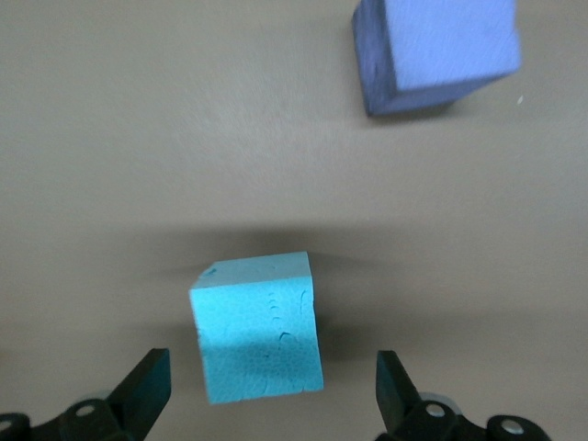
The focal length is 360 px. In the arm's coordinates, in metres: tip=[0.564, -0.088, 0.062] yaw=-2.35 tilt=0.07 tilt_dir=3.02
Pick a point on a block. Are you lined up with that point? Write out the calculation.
Block: pixel (252, 303)
Going straight down, the gripper lands at: (274, 350)
Gap right in the image ≈ -0.010 m
Gap up in the image ≈ 0.024 m
Image right, in the arm's axes = (cos(yaw), sin(yaw)) = (cos(-2.35), sin(-2.35)) = (-0.703, -0.711)
Image up, in the arm's axes = (-sin(yaw), cos(yaw)) = (0.711, -0.703)
Move = gap right × image right + gap up × image up = -0.010 × (-0.703, -0.711) + 0.024 × (0.711, -0.703) = (0.024, -0.010) m
Goal = tip + move = (0.564, -0.088) + (0.024, -0.010) = (0.588, -0.098) m
Distance to move = √(0.024² + (-0.010)²) = 0.026 m
Lined up (within 0.02 m)? 0.026 ≥ 0.02, so no
